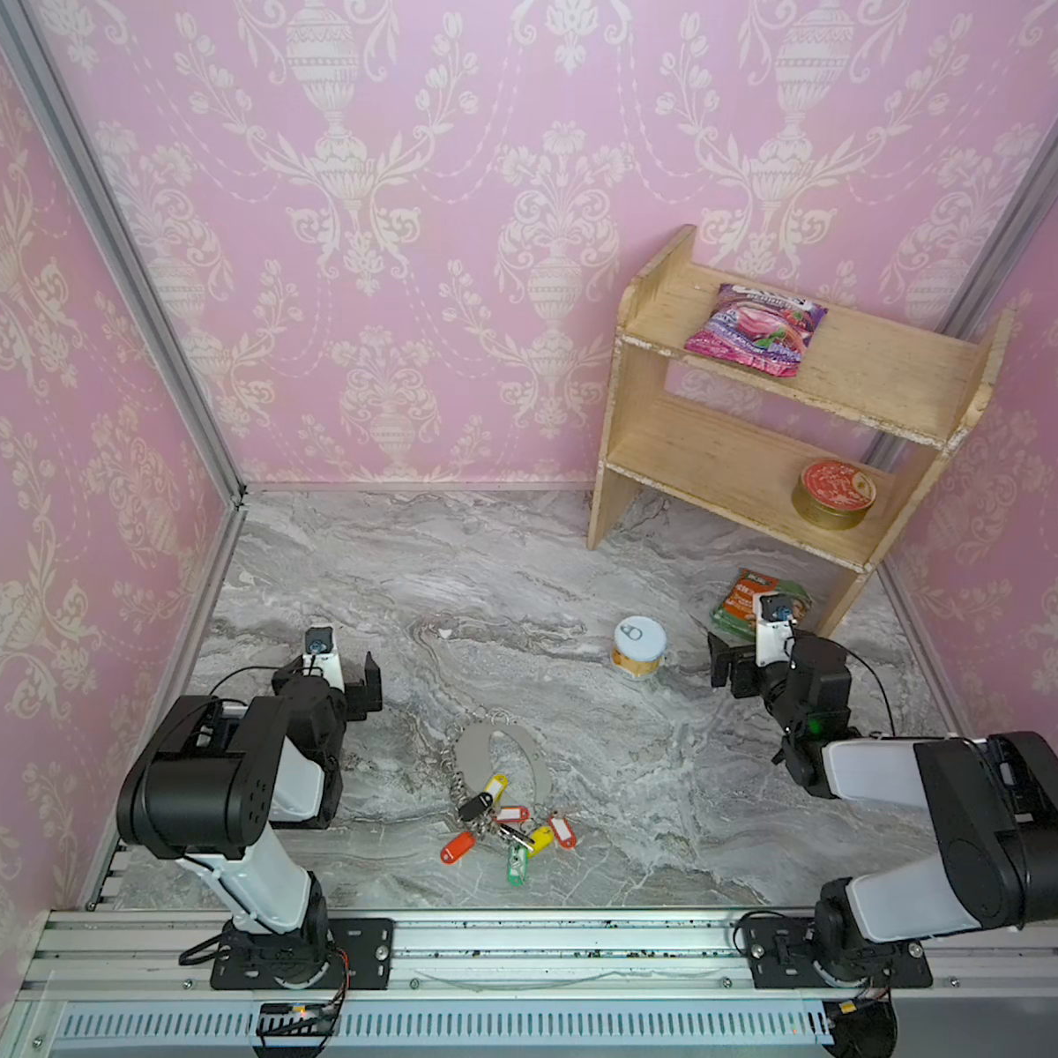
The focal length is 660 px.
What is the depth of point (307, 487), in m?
1.264
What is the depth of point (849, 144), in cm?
82.0
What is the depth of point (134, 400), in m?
0.967
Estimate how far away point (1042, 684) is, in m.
0.849
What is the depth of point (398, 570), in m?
1.113
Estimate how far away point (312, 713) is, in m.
0.725
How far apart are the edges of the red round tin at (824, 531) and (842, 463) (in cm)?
10.2
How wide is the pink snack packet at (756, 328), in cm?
12.3
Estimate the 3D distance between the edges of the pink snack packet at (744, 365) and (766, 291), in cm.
11.4
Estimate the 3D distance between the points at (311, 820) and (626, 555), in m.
0.666
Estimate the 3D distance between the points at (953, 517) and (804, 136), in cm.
60.5
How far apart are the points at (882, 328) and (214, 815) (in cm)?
89.3
